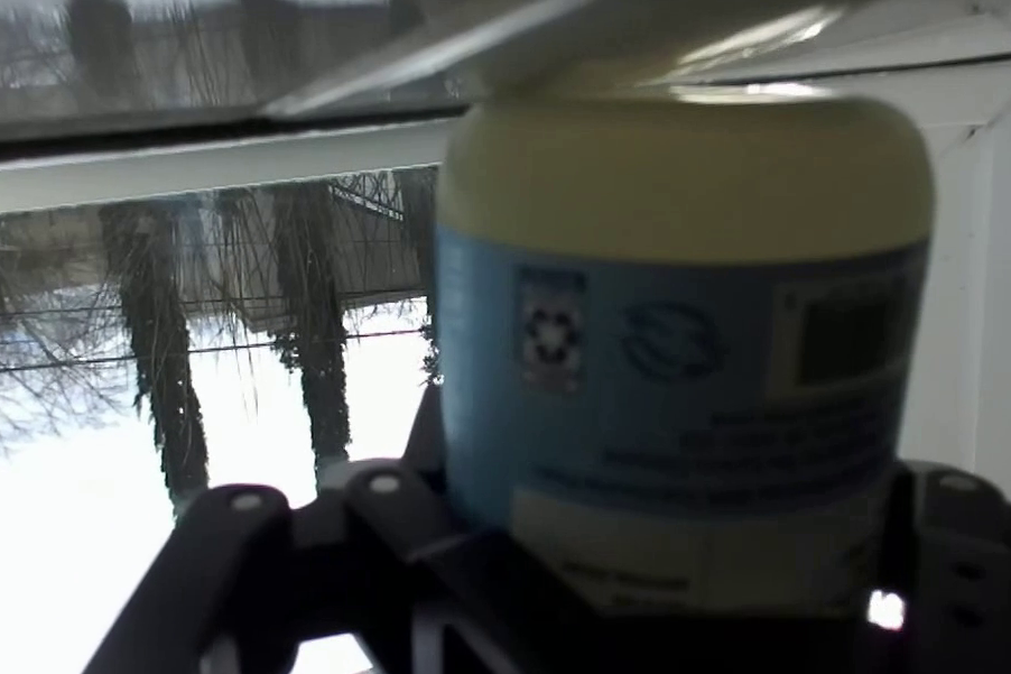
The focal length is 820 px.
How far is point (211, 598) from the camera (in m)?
0.094
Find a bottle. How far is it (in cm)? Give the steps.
Position in the image: (682, 239)
Edge pixels: (684, 100), (684, 610)
Apparent size = 610 - 100 = 510 px
Real size ~ 5.8 cm
Depth = focal length * real size / apparent size = 820 * 5.8 / 510 = 9.3 cm
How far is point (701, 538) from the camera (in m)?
0.093
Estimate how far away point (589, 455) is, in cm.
9.5
